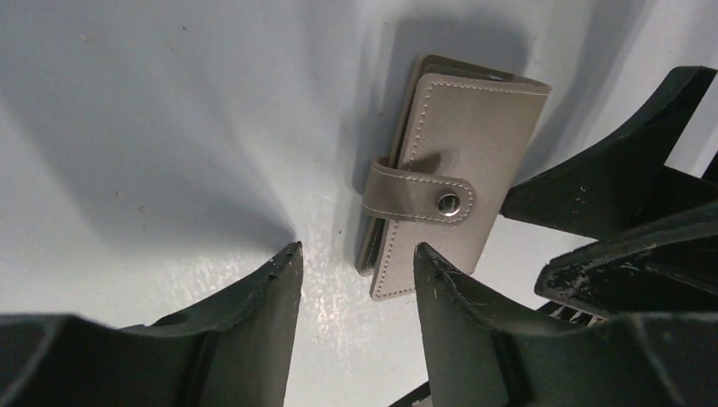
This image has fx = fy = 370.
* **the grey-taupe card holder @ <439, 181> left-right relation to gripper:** right
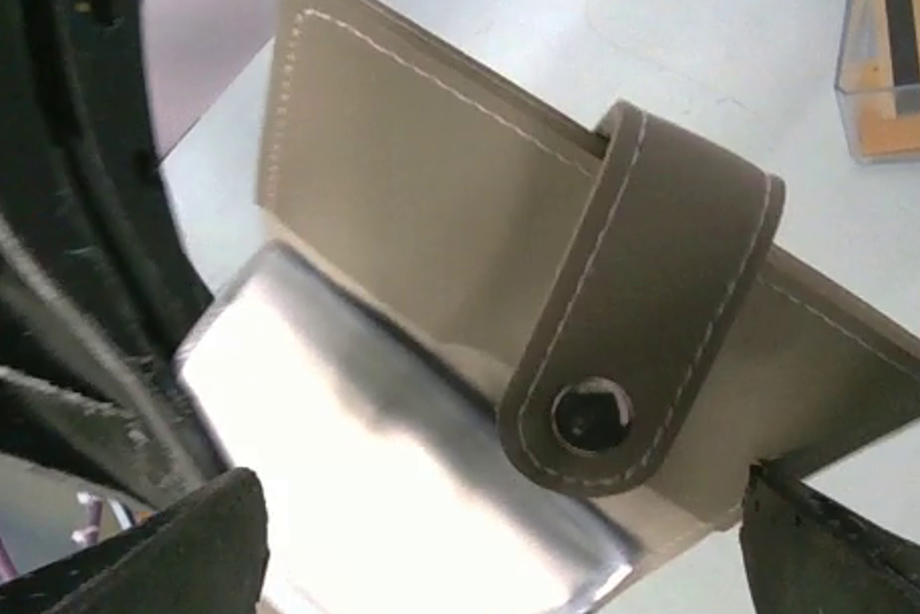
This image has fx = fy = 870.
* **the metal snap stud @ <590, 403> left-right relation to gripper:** right
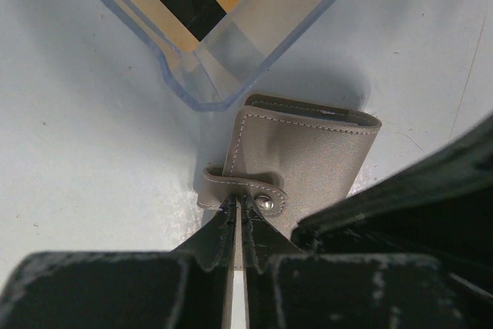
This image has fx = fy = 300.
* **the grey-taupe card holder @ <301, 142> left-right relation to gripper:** right
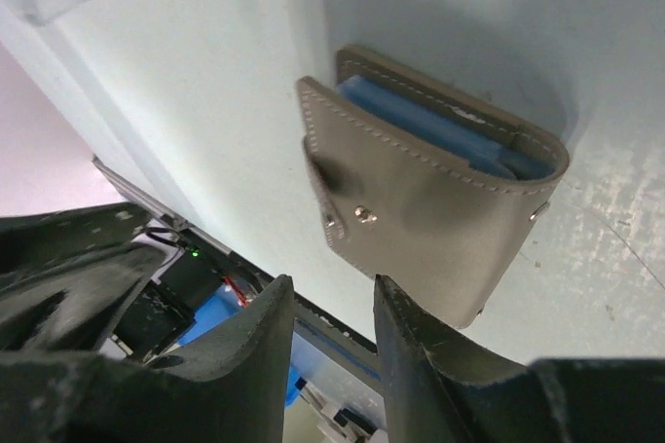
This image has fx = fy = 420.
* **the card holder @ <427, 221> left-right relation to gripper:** right
